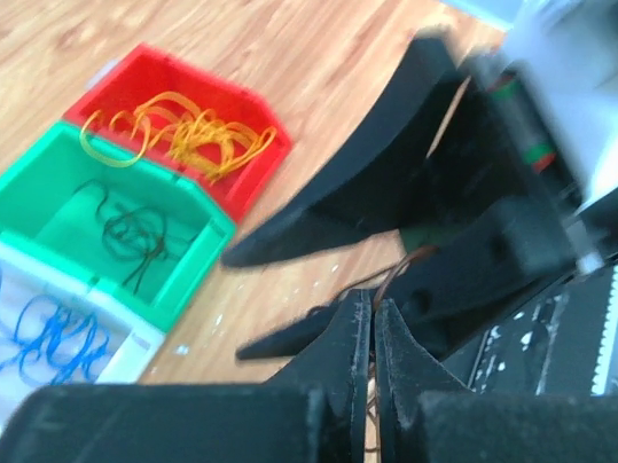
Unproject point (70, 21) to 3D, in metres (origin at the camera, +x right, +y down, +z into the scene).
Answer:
(-0.289, -0.258, 0.653)

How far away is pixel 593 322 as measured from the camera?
1.644 feet

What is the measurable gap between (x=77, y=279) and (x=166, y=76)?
0.784 feet

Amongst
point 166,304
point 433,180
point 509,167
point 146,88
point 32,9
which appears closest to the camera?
point 509,167

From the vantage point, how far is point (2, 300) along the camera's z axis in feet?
1.54

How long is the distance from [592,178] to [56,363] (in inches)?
17.98

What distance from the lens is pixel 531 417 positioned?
3.1 cm

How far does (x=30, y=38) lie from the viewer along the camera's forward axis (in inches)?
24.98

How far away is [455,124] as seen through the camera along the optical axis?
0.16m

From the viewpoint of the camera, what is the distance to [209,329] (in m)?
0.48

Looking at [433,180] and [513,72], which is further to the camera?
[433,180]

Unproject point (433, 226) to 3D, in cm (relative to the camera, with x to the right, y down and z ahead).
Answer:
(4.9, -0.2, 18.8)

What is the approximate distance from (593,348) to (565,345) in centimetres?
3.2

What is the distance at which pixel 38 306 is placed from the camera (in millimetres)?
471

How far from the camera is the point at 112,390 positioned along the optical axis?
1.42 inches

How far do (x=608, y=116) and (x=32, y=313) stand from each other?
1.596 ft

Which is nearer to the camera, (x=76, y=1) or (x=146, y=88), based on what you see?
(x=146, y=88)

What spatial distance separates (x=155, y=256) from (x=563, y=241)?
44.5cm

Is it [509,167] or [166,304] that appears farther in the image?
[166,304]

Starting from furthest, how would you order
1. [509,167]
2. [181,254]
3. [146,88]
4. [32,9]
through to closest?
[32,9], [146,88], [181,254], [509,167]

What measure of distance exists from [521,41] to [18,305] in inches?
18.70

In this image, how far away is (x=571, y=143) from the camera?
0.406 ft

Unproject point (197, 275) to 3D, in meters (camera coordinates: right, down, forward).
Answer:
(-0.099, 0.041, 0.468)
